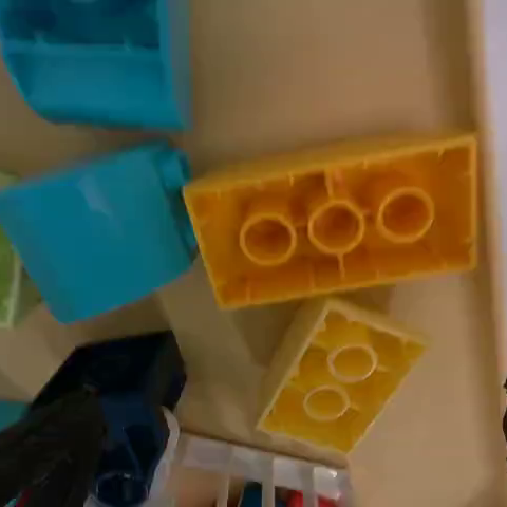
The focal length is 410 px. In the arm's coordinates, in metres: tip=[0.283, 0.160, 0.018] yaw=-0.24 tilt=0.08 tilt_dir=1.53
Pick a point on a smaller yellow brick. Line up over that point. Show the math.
Smaller yellow brick: at (353, 383)
Spot straight below the gripper: (306, 350)
Offset right in the picture ≈ 0.014 m
Offset up in the picture ≈ -0.015 m
Picture right, in the arm's axes = (cos(yaw), sin(yaw)) = (cos(-0.24), sin(-0.24)) = (0.971, -0.238)
Picture up, in the arm's axes = (-sin(yaw), cos(yaw)) = (0.238, 0.971)
Move = offset right × picture right + offset up × picture up = 0.014 × (0.971, -0.238) + (-0.015) × (0.238, 0.971) = (0.010, -0.018) m
New position = tip + move = (0.283, 0.160) + (0.010, -0.018) = (0.293, 0.142) m
Distance to move = √(0.010² + (-0.018)²) = 0.021 m
Already lined up (within 0.02 m)? 0.021 ≥ 0.02, so no
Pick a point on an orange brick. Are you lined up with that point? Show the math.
Orange brick: at (436, 202)
Spot straight below the gripper: (306, 350)
Offset right in the picture ≈ 0.032 m
Offset up in the picture ≈ 0.042 m
Picture right, in the arm's axes = (cos(yaw), sin(yaw)) = (cos(-0.24), sin(-0.24)) = (0.971, -0.238)
Picture up, in the arm's axes = (-sin(yaw), cos(yaw)) = (0.238, 0.971)
Move = offset right × picture right + offset up × picture up = 0.032 × (0.971, -0.238) + 0.042 × (0.238, 0.971) = (0.041, 0.033) m
New position = tip + move = (0.283, 0.160) + (0.041, 0.033) = (0.324, 0.193) m
Distance to move = √(0.041² + 0.033²) = 0.053 m
Lined up (within 0.02 m)? 0.053 ≥ 0.02, so no
